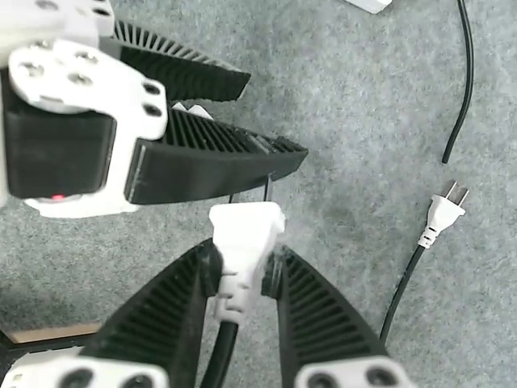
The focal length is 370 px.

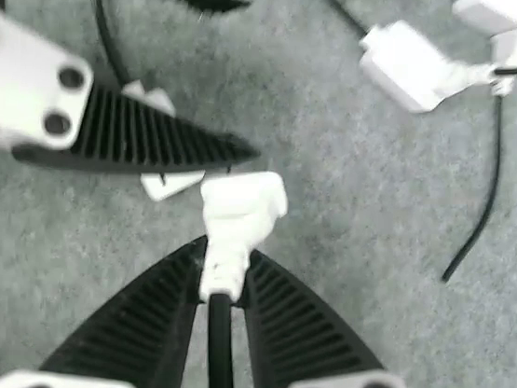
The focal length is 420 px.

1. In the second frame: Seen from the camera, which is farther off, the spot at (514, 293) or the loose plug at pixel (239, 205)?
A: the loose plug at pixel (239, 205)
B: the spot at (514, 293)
B
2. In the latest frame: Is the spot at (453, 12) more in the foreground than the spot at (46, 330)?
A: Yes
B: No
B
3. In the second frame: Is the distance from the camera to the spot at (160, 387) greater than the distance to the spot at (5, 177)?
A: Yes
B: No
B
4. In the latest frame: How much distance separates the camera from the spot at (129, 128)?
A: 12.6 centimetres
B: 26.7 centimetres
A
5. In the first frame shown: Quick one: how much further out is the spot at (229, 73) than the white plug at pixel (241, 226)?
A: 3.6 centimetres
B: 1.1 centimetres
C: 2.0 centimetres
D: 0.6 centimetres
A
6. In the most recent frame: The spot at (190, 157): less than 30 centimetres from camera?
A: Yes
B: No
A
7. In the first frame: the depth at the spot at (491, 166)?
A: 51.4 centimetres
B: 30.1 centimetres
B
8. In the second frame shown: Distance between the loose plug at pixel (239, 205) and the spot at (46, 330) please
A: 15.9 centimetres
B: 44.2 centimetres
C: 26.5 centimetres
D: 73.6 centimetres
A
